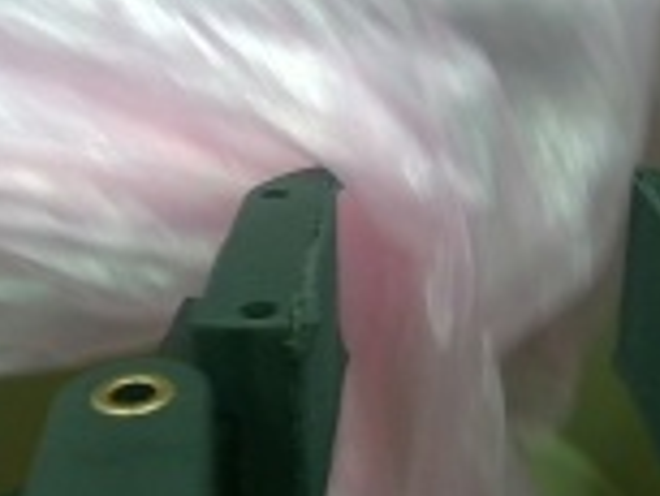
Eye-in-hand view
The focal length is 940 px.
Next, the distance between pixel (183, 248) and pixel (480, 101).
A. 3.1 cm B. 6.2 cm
B
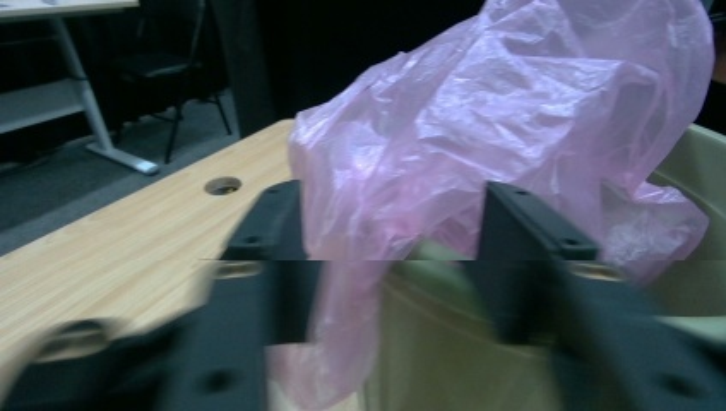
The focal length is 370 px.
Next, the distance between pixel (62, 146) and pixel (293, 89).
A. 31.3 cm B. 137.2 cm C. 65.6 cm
B
